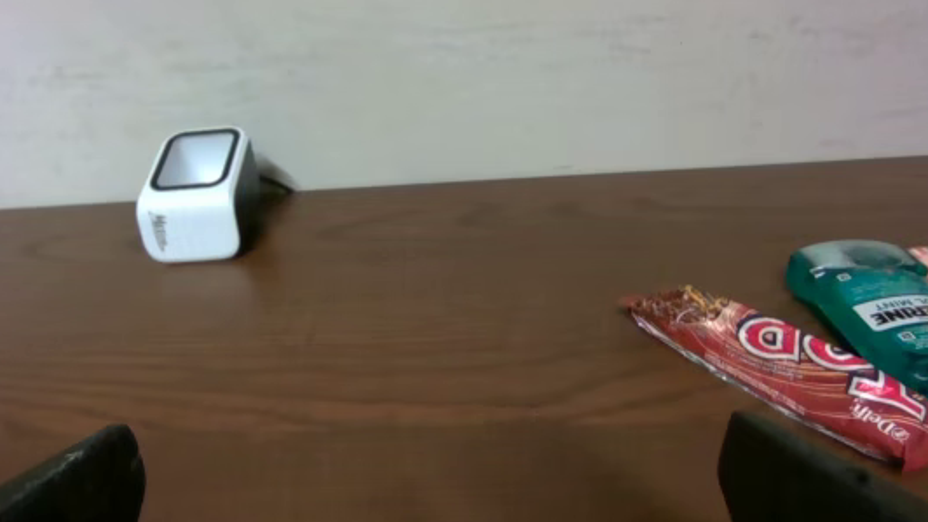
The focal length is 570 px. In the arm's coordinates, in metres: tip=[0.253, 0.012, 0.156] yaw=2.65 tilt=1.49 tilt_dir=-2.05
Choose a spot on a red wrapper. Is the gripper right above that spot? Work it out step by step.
Red wrapper: pixel (824, 388)
Spot straight below the gripper: below the picture
Gap right in the picture ≈ 0.189 m
Gap up in the picture ≈ 0.153 m
Picture right, in the arm's axes = (cos(yaw), sin(yaw)) = (cos(2.65), sin(2.65)) = (-0.882, 0.472)
Picture up, in the arm's axes = (-sin(yaw), cos(yaw)) = (-0.472, -0.882)
Move = gap right × picture right + gap up × picture up = 0.189 × (-0.882, 0.472) + 0.153 × (-0.472, -0.882) = (-0.239, -0.046) m
Goal = tip + move = (0.253, 0.012) + (-0.239, -0.046) = (0.014, -0.034) m
Distance to move = √((-0.239)² + (-0.046)²) = 0.243 m
Lined up (within 0.02 m)? 0.243 ≥ 0.02, so no
